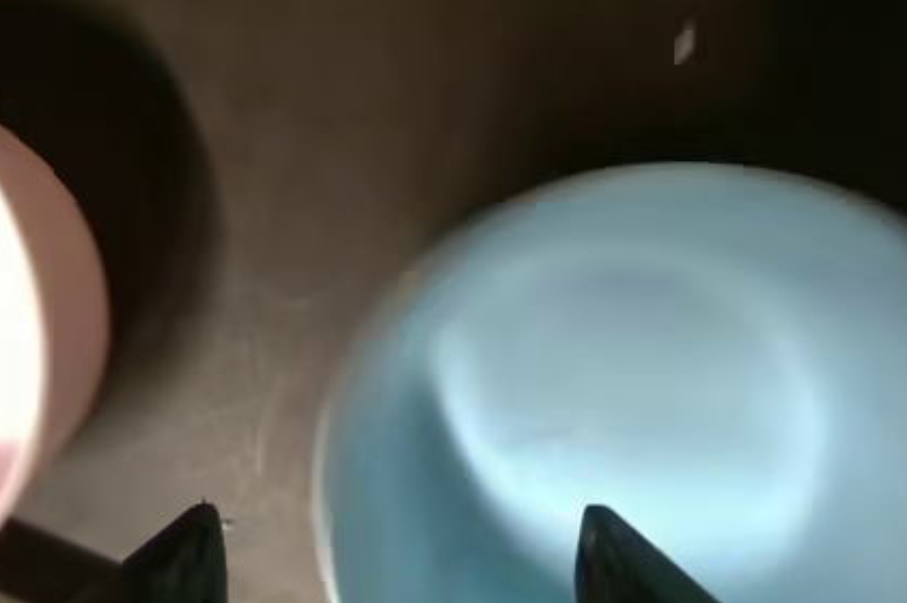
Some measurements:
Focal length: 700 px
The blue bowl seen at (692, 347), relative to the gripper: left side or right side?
right
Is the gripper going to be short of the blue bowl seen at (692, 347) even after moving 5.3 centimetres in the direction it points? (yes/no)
yes
